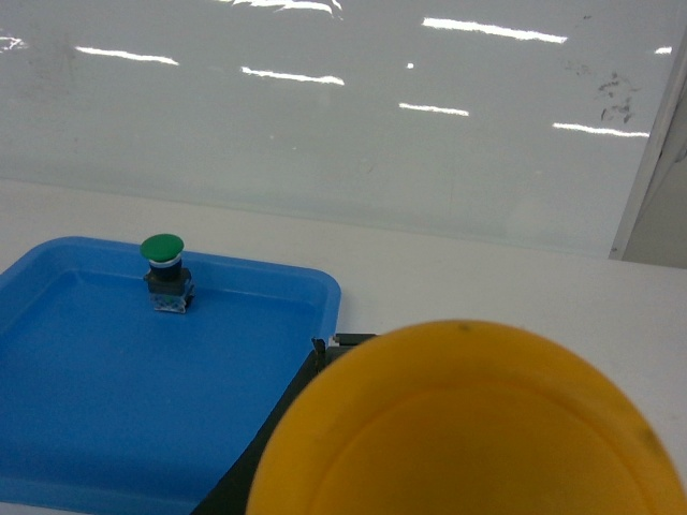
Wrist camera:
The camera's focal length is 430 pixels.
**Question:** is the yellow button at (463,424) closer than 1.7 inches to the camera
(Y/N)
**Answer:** N.

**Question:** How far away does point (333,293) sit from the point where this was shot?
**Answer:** About 17.1 inches.

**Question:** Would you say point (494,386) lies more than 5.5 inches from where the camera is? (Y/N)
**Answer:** N.

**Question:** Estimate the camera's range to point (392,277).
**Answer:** About 20.2 inches.

